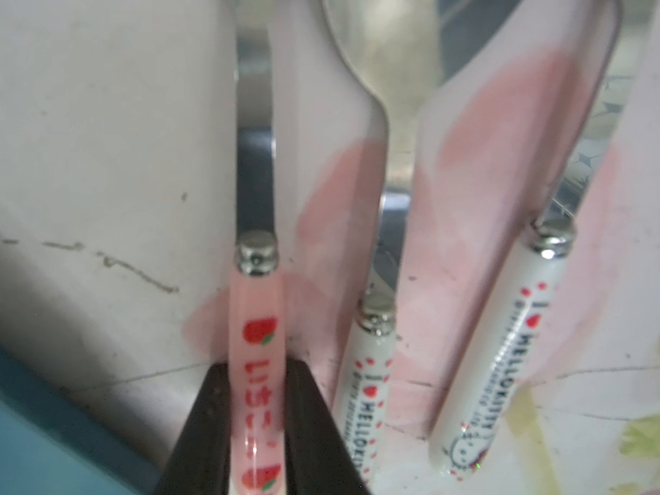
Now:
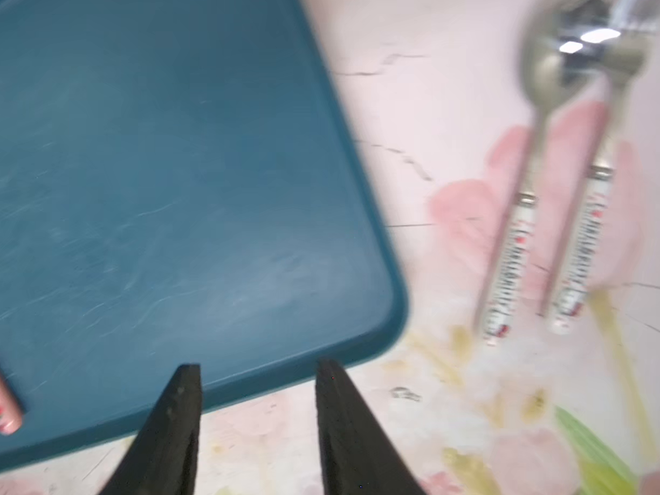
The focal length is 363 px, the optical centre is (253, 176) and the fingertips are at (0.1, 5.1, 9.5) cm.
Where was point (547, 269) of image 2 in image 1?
[436, 385]
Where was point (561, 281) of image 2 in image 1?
[460, 423]
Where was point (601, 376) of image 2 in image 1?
[511, 475]
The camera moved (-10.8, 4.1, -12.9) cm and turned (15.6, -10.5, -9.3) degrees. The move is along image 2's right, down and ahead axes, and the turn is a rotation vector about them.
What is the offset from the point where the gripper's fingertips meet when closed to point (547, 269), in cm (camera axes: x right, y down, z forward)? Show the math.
Same point in image 1: (436, 385)
Lens distortion: small
Corrected for the turn = (436, 385) rotated by (-15.6, 10.5, 9.3) degrees = (533, 640)
Disparity in y = 640 - 269 = 371 px
Pixels from centre = 640 - 176 = 464 px
Depth = (focal length * move down - pixels from centre * move ahead) / disparity = (363 * 4.1 - 464 * (-12.9)) / 371 = (1488.3 - (-5985.6)) / 371 = 7473.9 / 371 = 20.1 cm
Right of the camera ≈ 16.3 cm
Down from the camera ≈ 4.8 cm
From the fingertips = (right, down, depth) - fingertips = (16.3, 4.8, 20.1) - (0.1, 5.1, 9.5) = (16.2, -0.3, 10.6) cm
Is that point where the fingertips would close? no
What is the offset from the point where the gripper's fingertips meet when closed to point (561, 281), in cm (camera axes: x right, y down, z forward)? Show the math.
Same point in image 1: (460, 423)
Lens distortion: small
Corrected for the turn = (460, 423) rotated by (-15.6, 10.5, 9.3) degrees = (575, 727)
Disparity in y = 727 - 281 = 446 px
Pixels from centre = 727 - 176 = 551 px
Depth = (focal length * move down - pixels from centre * move ahead) / disparity = (363 * 4.1 - 551 * (-12.9)) / 446 = (1488.3 - (-7107.9)) / 446 = 8596.2 / 446 = 19.3 cm
Right of the camera ≈ 16.4 cm
Down from the camera ≈ 5.3 cm
From the fingertips = (right, down, depth) - fingertips = (16.4, 5.3, 19.3) - (0.1, 5.1, 9.5) = (16.3, 0.2, 9.8) cm
Is that point where the fingertips would close? no
